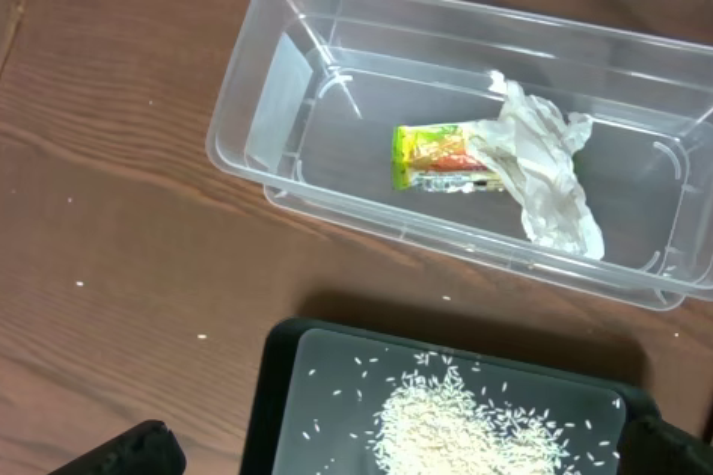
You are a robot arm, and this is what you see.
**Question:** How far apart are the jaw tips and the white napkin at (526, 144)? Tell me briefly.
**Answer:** It's 0.267 m.

